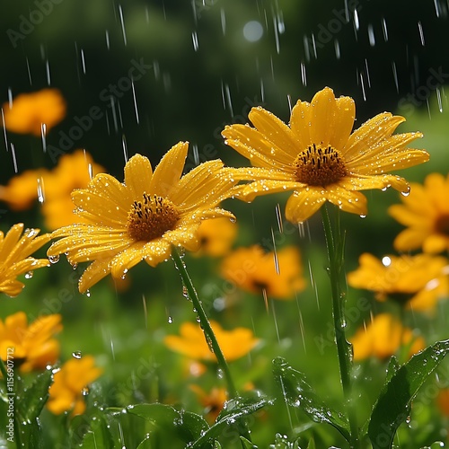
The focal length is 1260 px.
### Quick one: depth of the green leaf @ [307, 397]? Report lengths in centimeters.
approx. 41.1 cm

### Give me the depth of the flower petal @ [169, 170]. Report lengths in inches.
approx. 17.4 in

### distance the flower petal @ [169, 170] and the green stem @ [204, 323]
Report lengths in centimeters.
approx. 6.0 cm

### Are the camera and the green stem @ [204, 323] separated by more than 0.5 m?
no

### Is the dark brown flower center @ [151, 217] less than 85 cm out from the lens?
yes

